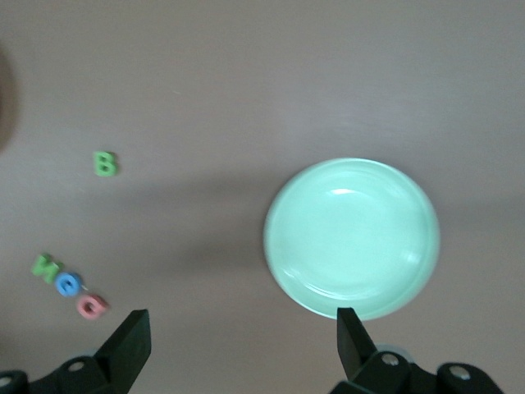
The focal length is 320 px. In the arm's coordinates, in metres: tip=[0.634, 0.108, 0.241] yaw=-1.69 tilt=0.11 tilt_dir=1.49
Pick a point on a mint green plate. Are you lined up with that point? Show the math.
Mint green plate: at (353, 230)
Going straight down, the gripper lands at: (273, 225)
Error right in the image ≈ 0.098 m
Error up in the image ≈ -0.008 m
Image right, in the arm's axes = (cos(yaw), sin(yaw)) = (cos(-1.69), sin(-1.69)) = (-0.119, -0.993)
Image up, in the arm's axes = (-sin(yaw), cos(yaw)) = (0.993, -0.119)
Move = error right × image right + error up × image up = 0.098 × (-0.119, -0.993) + (-0.008) × (0.993, -0.119) = (-0.020, -0.096) m
New position = tip + move = (0.634, 0.108) + (-0.020, -0.096) = (0.614, 0.012) m
Length of the move = √((-0.020)² + (-0.096)²) = 0.098 m
Lined up (within 0.02 m)? 0.098 ≥ 0.02, so no
